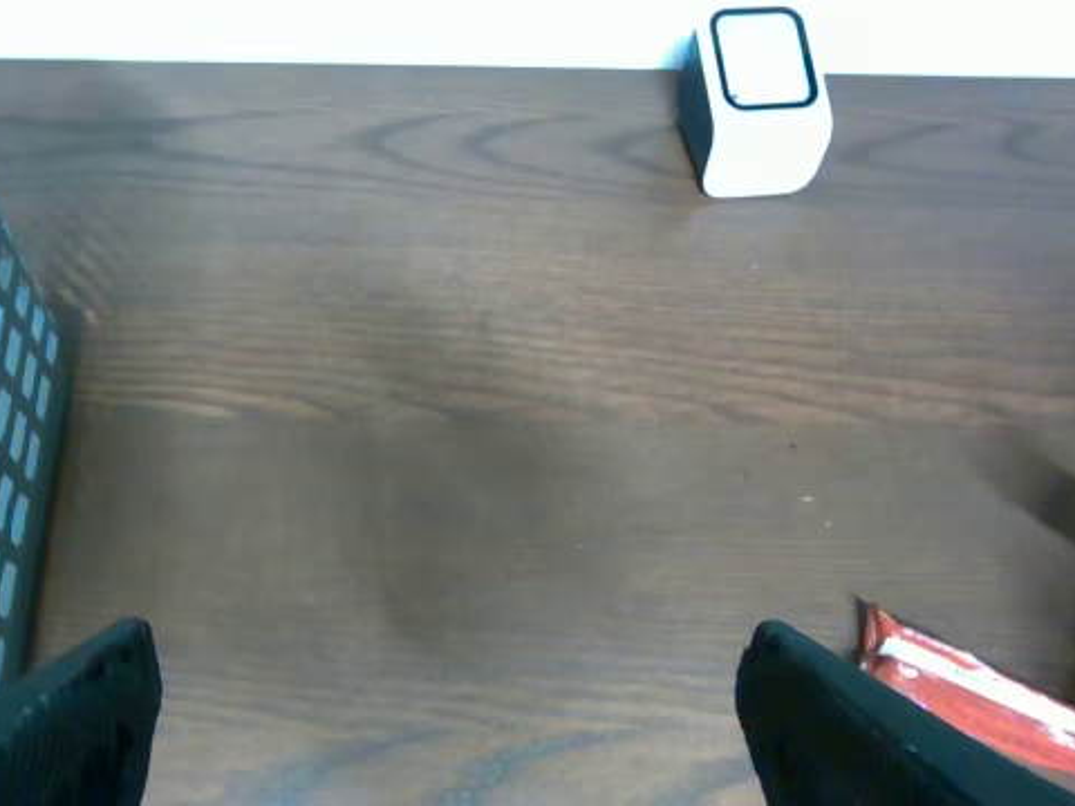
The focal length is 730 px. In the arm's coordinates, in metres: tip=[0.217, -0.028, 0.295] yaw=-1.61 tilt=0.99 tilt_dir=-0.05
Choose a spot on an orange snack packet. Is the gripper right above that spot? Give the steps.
Orange snack packet: at (1024, 724)
Spot straight below the gripper: (422, 784)
Offset right in the picture ~ 0.306 m
Offset up in the picture ~ 0.029 m
Picture right, in the arm's axes = (cos(yaw), sin(yaw)) = (cos(-1.61), sin(-1.61)) = (-0.039, -0.999)
Picture up, in the arm's axes = (-sin(yaw), cos(yaw)) = (0.999, -0.039)
Move = offset right * picture right + offset up * picture up = 0.306 * (-0.039, -0.999) + 0.029 * (0.999, -0.039) = (0.017, -0.307) m
Target = tip + move = (0.217, -0.028) + (0.017, -0.307) = (0.234, -0.335) m
Distance to move = sqrt(0.017**2 + (-0.307)**2) = 0.307 m
Lined up (within 0.02 m)? 0.307 >= 0.02, so no
